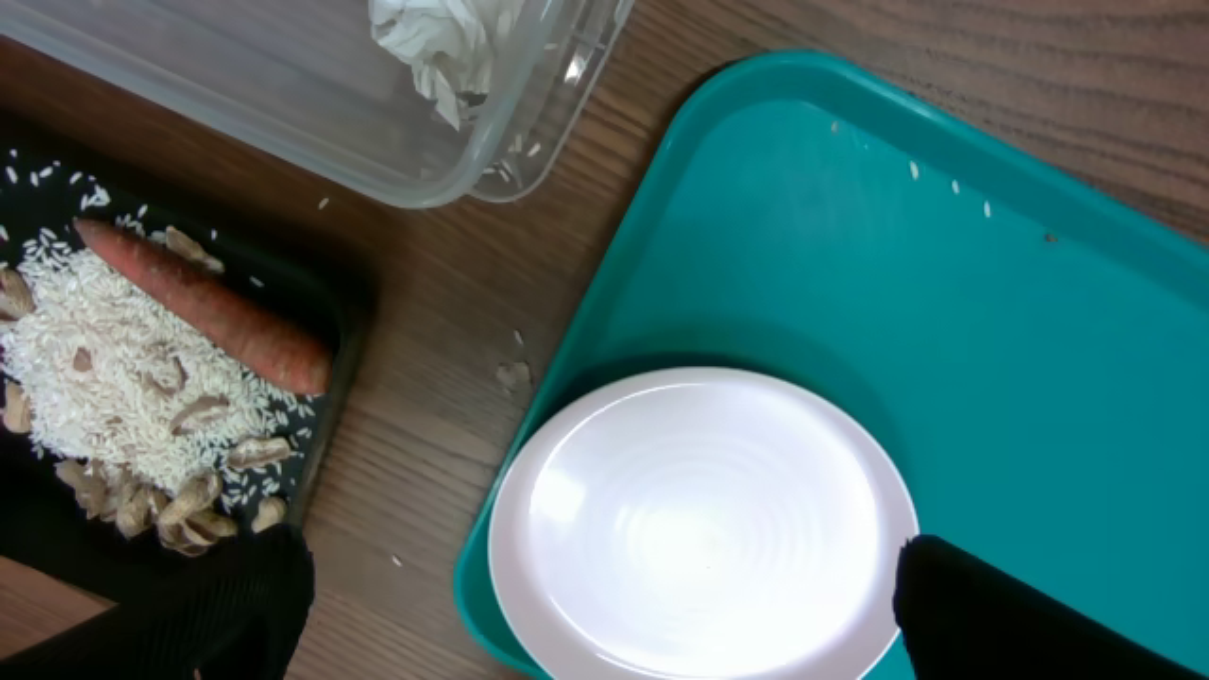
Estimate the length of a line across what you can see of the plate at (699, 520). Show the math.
Real size ≈ 19.0 cm
Edge pixels: (490, 523), (917, 523)
Apparent size = 917 - 490 = 427 px
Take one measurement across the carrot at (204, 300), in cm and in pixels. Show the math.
Real size ≈ 2.1 cm
Edge pixels: (191, 323), (217, 279)
Apparent size = √((217 - 191)² + (323 - 279)²) = 51 px
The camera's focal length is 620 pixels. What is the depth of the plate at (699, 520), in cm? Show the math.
Distance from the camera = focal length × real size / apparent size = 620 × 19.0 / 427 = 27.6 cm
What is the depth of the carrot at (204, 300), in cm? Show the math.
Distance from the camera = focal length × real size / apparent size = 620 × 2.1 / 51 = 25.5 cm
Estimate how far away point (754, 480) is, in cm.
27.8
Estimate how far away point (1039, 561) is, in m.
0.278
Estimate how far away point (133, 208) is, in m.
0.265
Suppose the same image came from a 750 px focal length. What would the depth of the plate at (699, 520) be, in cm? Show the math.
Distance from the camera = focal length × real size / apparent size = 750 × 19.0 / 427 = 33.4 cm
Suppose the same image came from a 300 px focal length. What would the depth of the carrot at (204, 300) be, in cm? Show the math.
Distance from the camera = focal length × real size / apparent size = 300 × 2.1 / 51 = 12.4 cm
